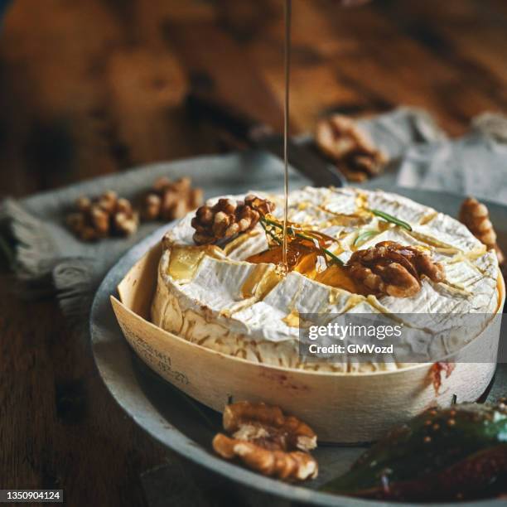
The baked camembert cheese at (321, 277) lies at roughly thirty-six centimetres from the camera.
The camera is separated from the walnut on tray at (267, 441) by thirty-three centimetres.
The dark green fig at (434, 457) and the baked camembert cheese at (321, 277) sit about seven centimetres from each other.
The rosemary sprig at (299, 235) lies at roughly thirty-seven centimetres from the camera.
